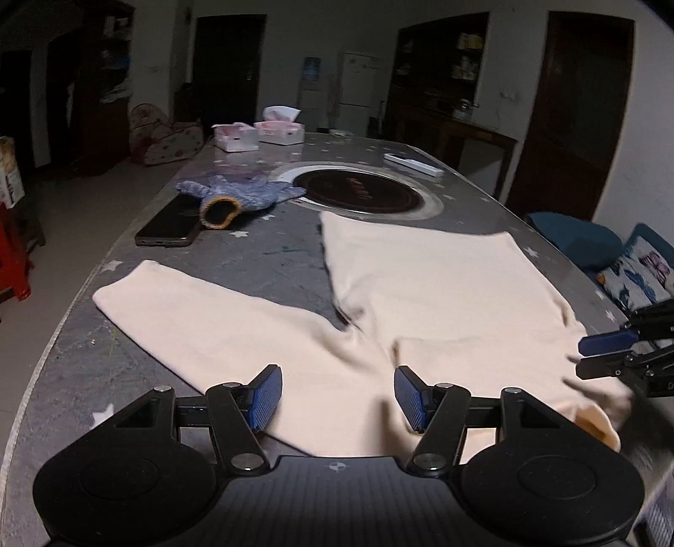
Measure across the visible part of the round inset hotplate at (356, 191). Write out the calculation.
Physical size ~ 23.3 cm
Endpoints: (293, 181), (423, 202)
Size in pixels = sqrt((423 - 293)**2 + (202 - 181)**2) = 132 px
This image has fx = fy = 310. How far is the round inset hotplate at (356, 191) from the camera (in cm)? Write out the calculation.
Distance from the camera = focal length * physical size / size in pixels = 310 * 23.3 / 132 = 54.7 cm
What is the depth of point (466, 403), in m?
0.090
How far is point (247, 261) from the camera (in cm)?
29.8
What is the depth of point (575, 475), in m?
0.041
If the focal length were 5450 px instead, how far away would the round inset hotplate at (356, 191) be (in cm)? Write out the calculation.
Distance from the camera = focal length * physical size / size in pixels = 5450 * 23.3 / 132 = 962.0 cm
